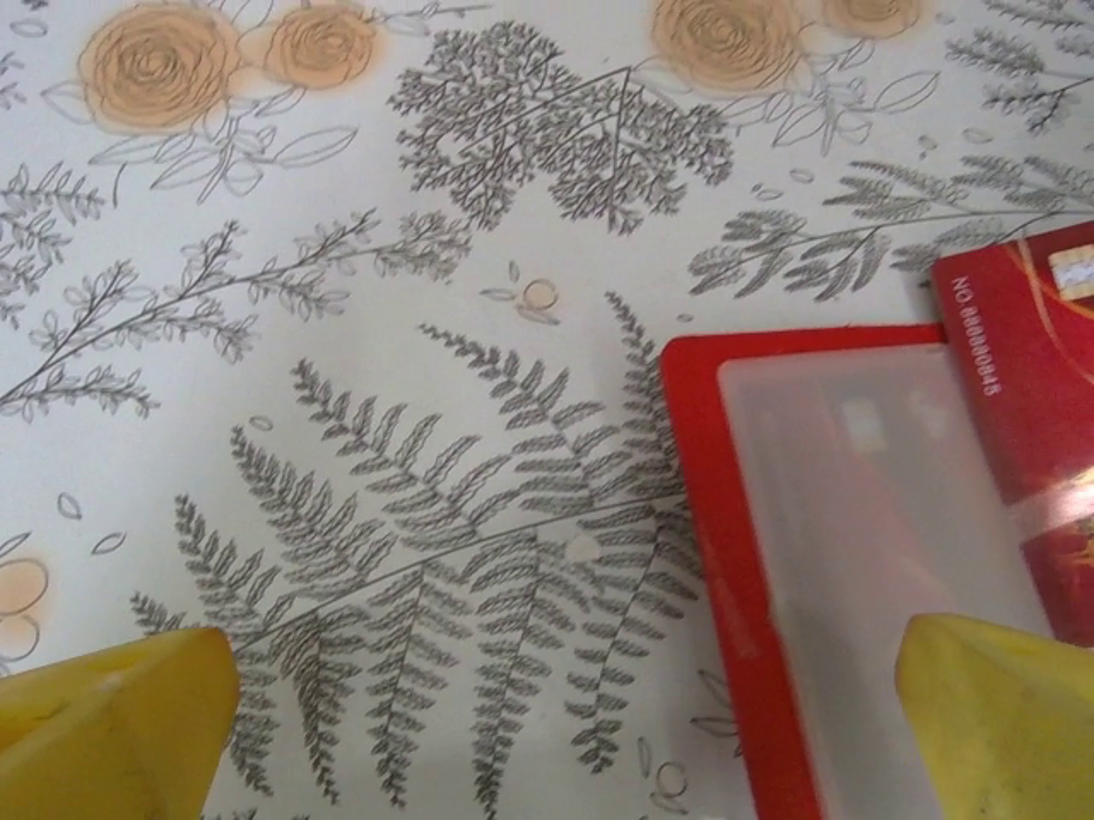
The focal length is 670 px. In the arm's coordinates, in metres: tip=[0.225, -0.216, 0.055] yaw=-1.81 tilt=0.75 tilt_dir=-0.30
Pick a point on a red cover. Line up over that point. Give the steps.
Red cover: pixel (776, 752)
Spot straight below the gripper: (553, 641)
Gap right in the image ≈ 0.037 m
Gap up in the image ≈ -0.018 m
Image right, in the arm's axes = (cos(yaw), sin(yaw)) = (cos(-1.81), sin(-1.81)) = (-0.237, -0.972)
Image up, in the arm's axes = (-sin(yaw), cos(yaw)) = (0.972, -0.237)
Move = gap right · image right + gap up · image up = 0.037 · (-0.237, -0.972) + (-0.018) · (0.972, -0.237) = (-0.026, -0.032) m
New position = tip + move = (0.225, -0.216) + (-0.026, -0.032) = (0.199, -0.248) m
Length of the move = √((-0.026)² + (-0.032)²) = 0.041 m
Lined up already (within 0.02 m)? 0.041 ≥ 0.02, so no
